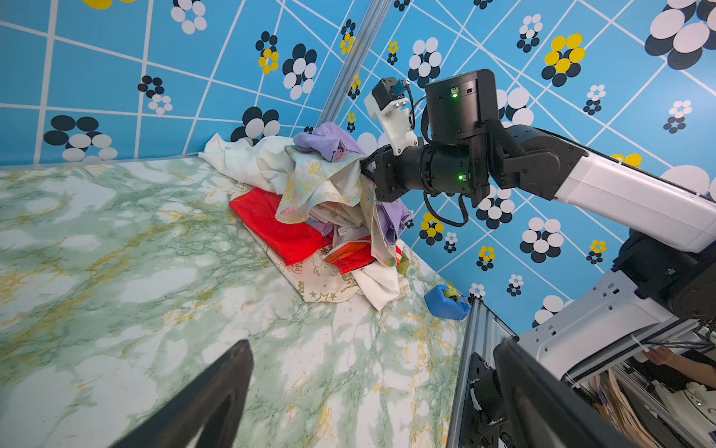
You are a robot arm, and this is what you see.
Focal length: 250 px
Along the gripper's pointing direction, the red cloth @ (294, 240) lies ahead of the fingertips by 14.1 in.
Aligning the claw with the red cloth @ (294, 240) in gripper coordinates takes 5.9 in to the left and 7.3 in down.
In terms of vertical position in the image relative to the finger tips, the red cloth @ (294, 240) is further up.
